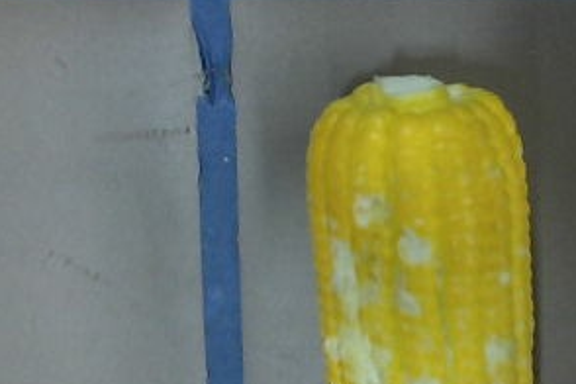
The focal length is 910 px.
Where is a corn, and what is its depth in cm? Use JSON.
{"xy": [420, 214], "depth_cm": 18.6}
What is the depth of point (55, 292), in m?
0.236
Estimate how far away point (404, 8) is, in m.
0.221
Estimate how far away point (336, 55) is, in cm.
22.3
